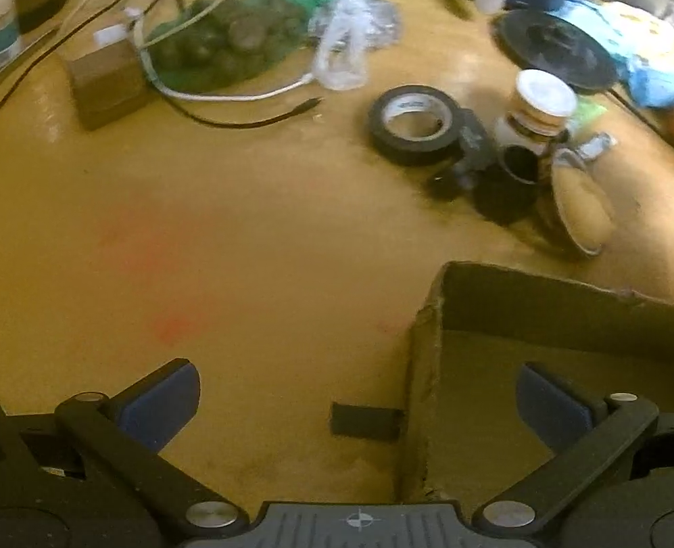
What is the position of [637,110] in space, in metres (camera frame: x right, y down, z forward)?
(0.347, -0.186, 0.484)

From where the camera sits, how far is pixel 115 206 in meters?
0.33

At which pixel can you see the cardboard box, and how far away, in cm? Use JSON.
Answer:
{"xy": [587, 341], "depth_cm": 29.8}

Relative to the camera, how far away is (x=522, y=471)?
0.27 m

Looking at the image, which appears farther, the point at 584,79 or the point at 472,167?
the point at 584,79

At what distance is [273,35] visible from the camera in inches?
15.53

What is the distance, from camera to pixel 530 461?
273 mm

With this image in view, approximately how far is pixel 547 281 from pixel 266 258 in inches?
6.88

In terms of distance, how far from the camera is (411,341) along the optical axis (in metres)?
0.29

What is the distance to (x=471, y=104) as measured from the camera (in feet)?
1.43

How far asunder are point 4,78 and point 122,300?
285 millimetres

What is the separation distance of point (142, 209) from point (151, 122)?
87mm

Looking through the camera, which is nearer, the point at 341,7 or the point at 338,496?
the point at 338,496

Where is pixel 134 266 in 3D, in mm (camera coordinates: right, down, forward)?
(-131, -4, 309)

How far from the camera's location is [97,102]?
0.34m

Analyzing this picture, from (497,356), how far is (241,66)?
0.30 m

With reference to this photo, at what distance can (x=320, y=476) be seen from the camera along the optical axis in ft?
0.86

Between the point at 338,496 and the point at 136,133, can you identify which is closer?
the point at 338,496
